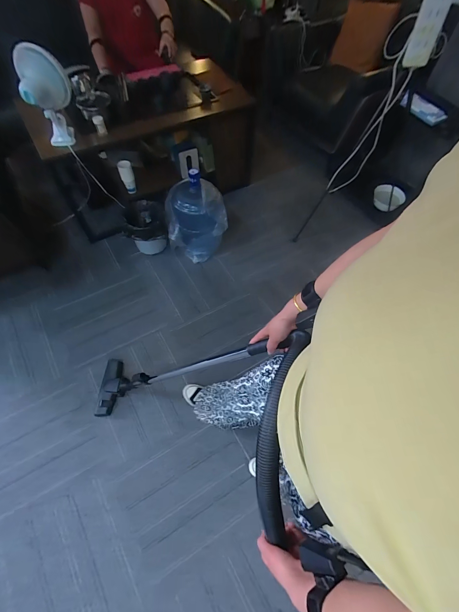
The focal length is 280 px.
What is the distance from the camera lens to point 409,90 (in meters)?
1.38

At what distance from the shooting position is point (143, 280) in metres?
1.65

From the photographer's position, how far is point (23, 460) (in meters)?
1.20

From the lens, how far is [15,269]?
1556 mm

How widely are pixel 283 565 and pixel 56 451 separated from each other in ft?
3.84

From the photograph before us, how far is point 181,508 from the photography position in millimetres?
1143

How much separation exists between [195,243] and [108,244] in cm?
56.6

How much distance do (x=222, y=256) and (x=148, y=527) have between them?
143.1 cm

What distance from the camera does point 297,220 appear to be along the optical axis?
1862 millimetres

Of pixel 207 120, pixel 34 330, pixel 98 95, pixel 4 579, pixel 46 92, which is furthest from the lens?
pixel 207 120

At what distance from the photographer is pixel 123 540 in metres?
1.07

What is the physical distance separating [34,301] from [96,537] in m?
1.24

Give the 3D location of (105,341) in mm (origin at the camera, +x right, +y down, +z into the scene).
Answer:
(-644, 190, 1472)

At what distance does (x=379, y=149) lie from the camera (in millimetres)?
1643

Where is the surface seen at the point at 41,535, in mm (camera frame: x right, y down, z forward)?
(-731, 899, 1070)

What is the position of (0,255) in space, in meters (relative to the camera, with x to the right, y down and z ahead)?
(-1.146, -0.248, 1.459)

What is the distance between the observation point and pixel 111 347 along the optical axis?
1.46m

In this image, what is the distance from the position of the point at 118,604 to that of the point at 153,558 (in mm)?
171

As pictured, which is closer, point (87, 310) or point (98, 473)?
point (98, 473)

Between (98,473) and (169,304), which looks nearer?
(98,473)

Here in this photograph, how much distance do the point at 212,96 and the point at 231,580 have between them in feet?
7.89

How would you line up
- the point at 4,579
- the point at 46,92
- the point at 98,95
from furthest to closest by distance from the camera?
the point at 98,95, the point at 46,92, the point at 4,579

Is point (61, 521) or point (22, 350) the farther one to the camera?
point (22, 350)
